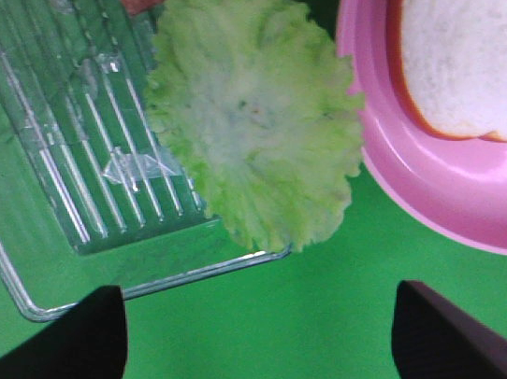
Swinging the camera left or right: which one points it more away from the plate @ 483,192? -> left
Scanning the image from right to left, would you reach the bread slice @ 472,54 after or before the gripper? -> before
Suppose the gripper grabbed at its current spot and missed the bread slice @ 472,54; from the camera's view, was the bread slice @ 472,54 to the right or left of the miss? -> right
